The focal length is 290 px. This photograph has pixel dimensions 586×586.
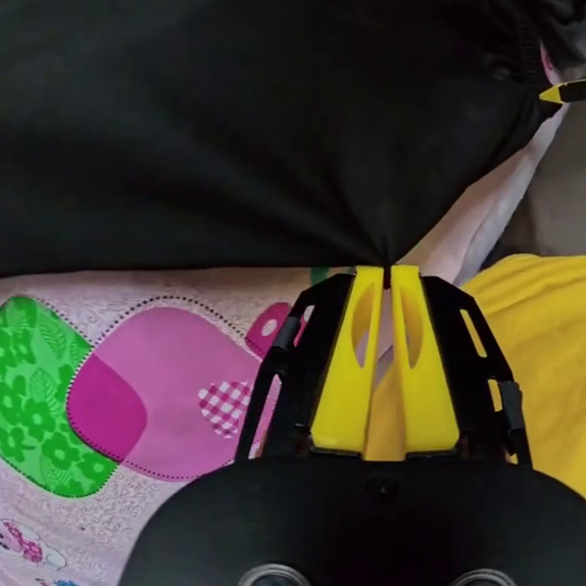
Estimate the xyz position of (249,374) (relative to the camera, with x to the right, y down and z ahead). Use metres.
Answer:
(-0.033, 0.058, 0.208)

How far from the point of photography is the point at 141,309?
0.17 meters

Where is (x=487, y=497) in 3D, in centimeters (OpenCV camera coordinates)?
(3.4, 4.1, 3.9)

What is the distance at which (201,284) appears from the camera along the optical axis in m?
0.18

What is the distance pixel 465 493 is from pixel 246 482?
44 mm

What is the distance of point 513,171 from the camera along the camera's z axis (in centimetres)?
28.8

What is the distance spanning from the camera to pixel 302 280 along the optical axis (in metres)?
0.21

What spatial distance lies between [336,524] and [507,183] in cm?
41.7

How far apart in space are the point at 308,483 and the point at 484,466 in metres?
0.04

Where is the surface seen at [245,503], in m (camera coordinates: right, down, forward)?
(-0.012, 0.042, 0.050)

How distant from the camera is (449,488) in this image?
0.04 metres

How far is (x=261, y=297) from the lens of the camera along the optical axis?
20.3cm

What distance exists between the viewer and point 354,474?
51 mm

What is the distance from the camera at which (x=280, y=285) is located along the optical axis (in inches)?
8.11

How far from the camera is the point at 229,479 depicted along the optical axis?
0.06m
